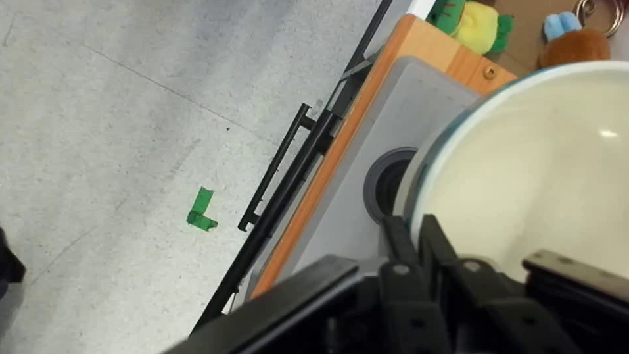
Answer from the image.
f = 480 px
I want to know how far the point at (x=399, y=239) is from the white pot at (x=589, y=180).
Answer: About 10.3 cm
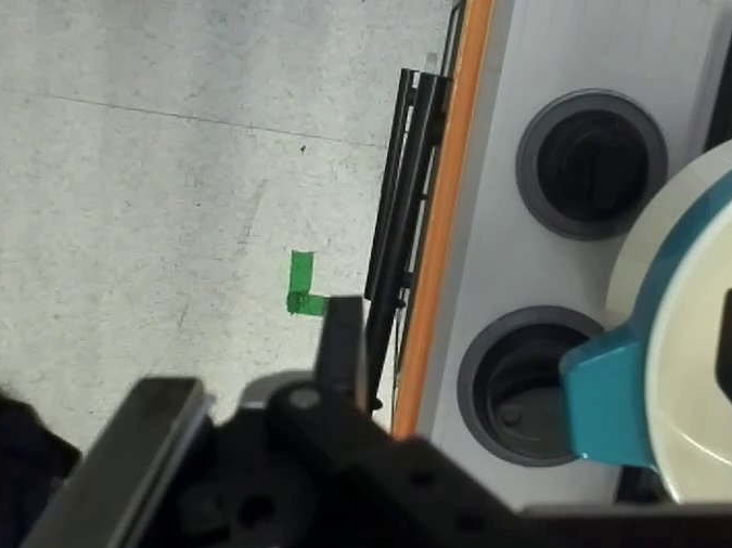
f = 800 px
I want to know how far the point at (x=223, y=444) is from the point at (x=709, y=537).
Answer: About 6.4 cm
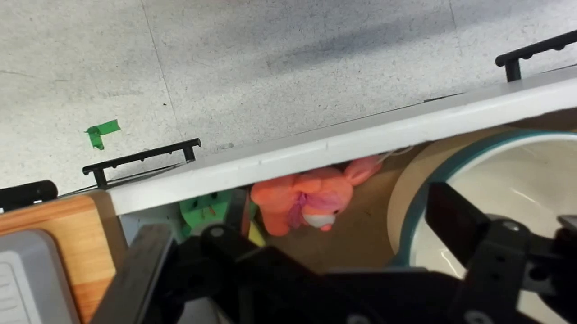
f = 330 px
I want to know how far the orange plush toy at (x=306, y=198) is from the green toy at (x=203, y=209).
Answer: About 6.6 cm
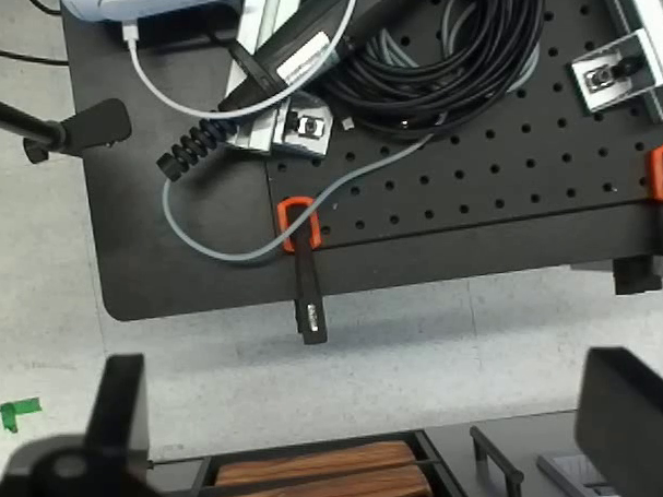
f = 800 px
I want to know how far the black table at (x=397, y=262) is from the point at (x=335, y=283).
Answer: About 4.8 cm
